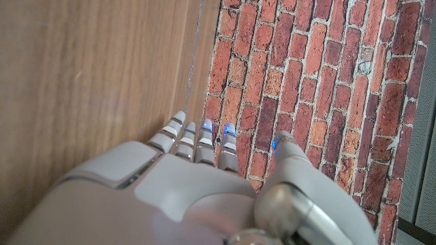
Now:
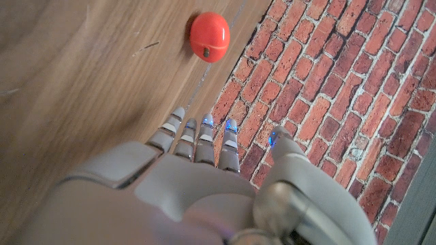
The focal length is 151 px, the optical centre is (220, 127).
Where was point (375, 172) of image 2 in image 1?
[387, 79]
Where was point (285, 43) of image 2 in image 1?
out of view
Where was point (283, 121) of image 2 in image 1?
[286, 62]
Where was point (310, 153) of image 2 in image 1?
[322, 84]
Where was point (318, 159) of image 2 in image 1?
[331, 87]
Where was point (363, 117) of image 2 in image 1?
[362, 28]
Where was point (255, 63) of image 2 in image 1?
[237, 11]
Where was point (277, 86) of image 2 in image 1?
[269, 27]
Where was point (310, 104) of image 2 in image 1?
[308, 34]
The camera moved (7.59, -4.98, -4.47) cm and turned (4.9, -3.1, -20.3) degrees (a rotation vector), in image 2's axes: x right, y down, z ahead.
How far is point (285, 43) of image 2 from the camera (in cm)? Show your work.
Same point in image 1: out of view, so can't triangulate
Estimated depth ≈ 62.5 cm
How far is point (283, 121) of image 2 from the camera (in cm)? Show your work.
Same point in image 1: (286, 62)
Lens distortion: small, but non-square pixels can throw off triangulation
Estimated depth ≈ 60.4 cm
